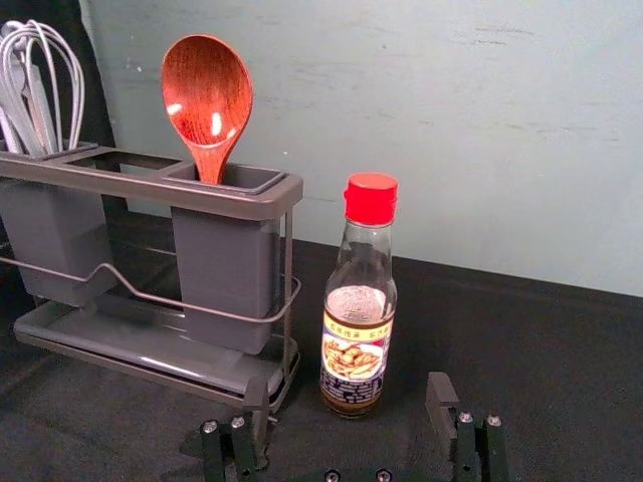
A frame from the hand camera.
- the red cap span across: 2.8 centimeters
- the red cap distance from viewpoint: 21.3 centimeters
